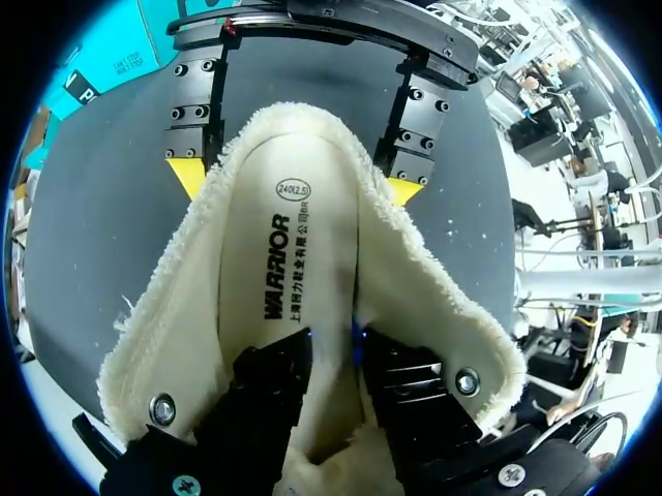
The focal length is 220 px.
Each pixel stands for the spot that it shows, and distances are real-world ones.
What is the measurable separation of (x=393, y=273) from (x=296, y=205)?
54 millimetres

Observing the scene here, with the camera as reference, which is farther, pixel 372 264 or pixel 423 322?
pixel 372 264

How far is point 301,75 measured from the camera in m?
0.136

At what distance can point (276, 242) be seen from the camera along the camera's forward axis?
0.327ft

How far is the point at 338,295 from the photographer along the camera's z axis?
105 millimetres

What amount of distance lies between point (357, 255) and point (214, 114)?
92 millimetres

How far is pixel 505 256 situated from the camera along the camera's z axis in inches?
7.09

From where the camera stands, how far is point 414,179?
0.087m

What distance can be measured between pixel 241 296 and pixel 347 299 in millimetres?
51

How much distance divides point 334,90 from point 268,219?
12.8cm

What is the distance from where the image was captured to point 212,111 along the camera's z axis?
0.204 feet

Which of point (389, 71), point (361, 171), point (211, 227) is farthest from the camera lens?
point (389, 71)

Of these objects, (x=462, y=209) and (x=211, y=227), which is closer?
(x=211, y=227)

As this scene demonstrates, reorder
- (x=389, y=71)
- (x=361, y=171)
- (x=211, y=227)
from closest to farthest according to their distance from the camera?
(x=211, y=227) < (x=361, y=171) < (x=389, y=71)

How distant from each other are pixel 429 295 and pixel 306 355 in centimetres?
5.6

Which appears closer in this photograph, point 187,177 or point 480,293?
point 187,177

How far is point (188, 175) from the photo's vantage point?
7.2cm

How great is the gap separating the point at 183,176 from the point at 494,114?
206.7cm

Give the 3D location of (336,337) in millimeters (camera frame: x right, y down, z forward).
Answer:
(0, 42, 103)

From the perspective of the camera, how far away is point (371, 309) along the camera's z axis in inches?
4.04

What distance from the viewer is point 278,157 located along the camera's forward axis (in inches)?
3.84

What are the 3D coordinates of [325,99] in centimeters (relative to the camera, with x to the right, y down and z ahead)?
(-0.9, -11.9, 13.9)

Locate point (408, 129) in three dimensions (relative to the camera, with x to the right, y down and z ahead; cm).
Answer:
(2.9, -5.1, 7.7)
